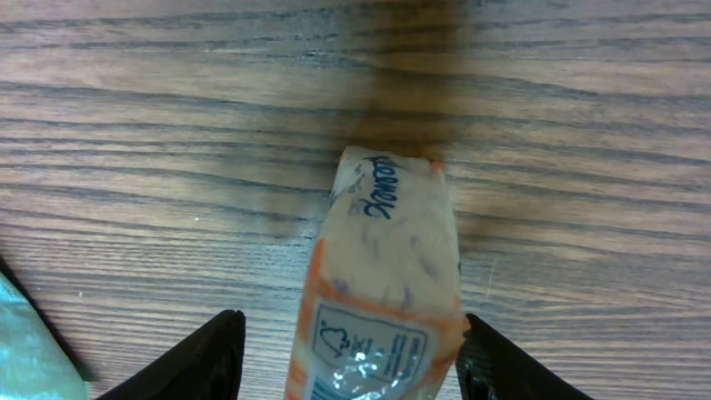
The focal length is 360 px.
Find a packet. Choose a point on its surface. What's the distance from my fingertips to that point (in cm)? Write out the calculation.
Where the fingertips would meet: at (351, 330), depth ≈ 9.5 cm
Packet: at (381, 323), depth ≈ 6.6 cm
Forward = object depth - fingertip depth = 6.6 - 9.5 = -2.9 cm
Right of the fingertips ≈ 0.6 cm
Down from the fingertips ≈ -1.2 cm
Straight-line distance = sqrt(forward^2 + right^2 + down^2) = sqrt((-2.9)^2 + 0.6^2 + (-1.2)^2) = 3.2 cm
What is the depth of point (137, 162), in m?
0.10
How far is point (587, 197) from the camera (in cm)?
9.5
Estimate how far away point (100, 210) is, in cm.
11.0
